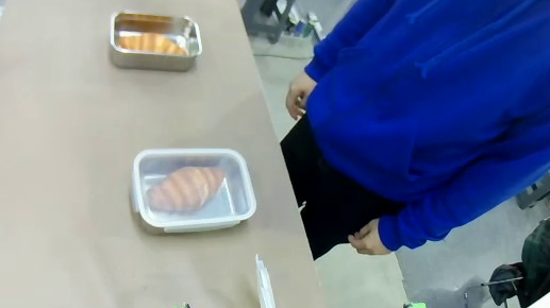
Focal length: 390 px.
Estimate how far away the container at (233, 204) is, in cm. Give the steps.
True span ≈ 19.8 cm
Edge pixels: (131, 192), (252, 186)
Span in pixels = sqrt((252 - 131)^2 + (192 - 186)^2) = 121 px
Distance = focal length * true span / span in pixels = 390 * 19.8 / 121 = 63.8 cm
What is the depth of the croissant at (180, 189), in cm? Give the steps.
True span ≈ 11.3 cm
Edge pixels: (150, 189), (217, 189)
Span in pixels = 217 - 150 = 67 px
Distance = focal length * true span / span in pixels = 390 * 11.3 / 67 = 65.8 cm
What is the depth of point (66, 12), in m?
0.716
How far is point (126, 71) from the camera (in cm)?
71.2
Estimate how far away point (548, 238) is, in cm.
156.5
